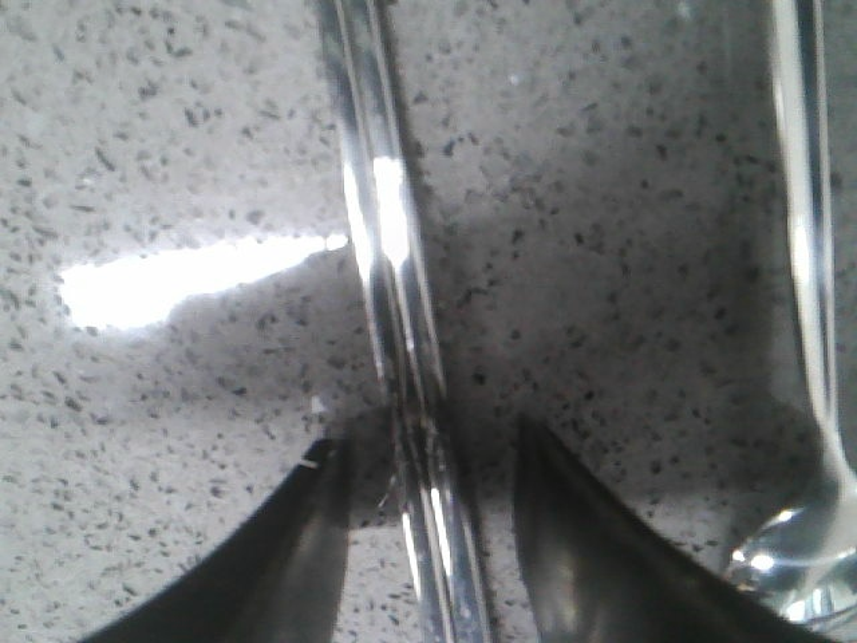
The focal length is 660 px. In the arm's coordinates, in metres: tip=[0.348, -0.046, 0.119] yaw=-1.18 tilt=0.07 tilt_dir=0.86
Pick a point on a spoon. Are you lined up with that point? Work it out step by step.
Spoon: at (810, 336)
Going straight down, the gripper lands at: (441, 462)
Offset right in the image ≈ 0.066 m
Offset up in the image ≈ 0.024 m
Image right, in the arm's axes = (cos(yaw), sin(yaw)) = (cos(-1.18), sin(-1.18)) = (0.381, -0.925)
Image up, in the arm's axes = (-sin(yaw), cos(yaw)) = (0.925, 0.381)
Move = offset right × image right + offset up × image up = 0.066 × (0.381, -0.925) + 0.024 × (0.925, 0.381) = (0.047, -0.052) m
New position = tip + move = (0.348, -0.046) + (0.047, -0.052) = (0.395, -0.098) m
Distance to move = √(0.047² + (-0.052)²) = 0.070 m
Lined up (within 0.02 m)? 0.070 ≥ 0.02, so no
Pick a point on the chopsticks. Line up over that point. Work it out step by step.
Chopsticks: at (403, 336)
Going straight down, the gripper lands at: (441, 462)
Offset right in the image ≈ -0.006 m
Offset up in the image ≈ 0.025 m
Image right, in the arm's axes = (cos(yaw), sin(yaw)) = (cos(-1.18), sin(-1.18)) = (0.381, -0.925)
Image up, in the arm's axes = (-sin(yaw), cos(yaw)) = (0.925, 0.381)
Move = offset right × image right + offset up × image up = -0.006 × (0.381, -0.925) + 0.025 × (0.925, 0.381) = (0.021, 0.015) m
New position = tip + move = (0.348, -0.046) + (0.021, 0.015) = (0.369, -0.031) m
Distance to move = √(0.021² + 0.015²) = 0.026 m
Lined up already (within 0.02 m)? 0.026 ≥ 0.02, so no
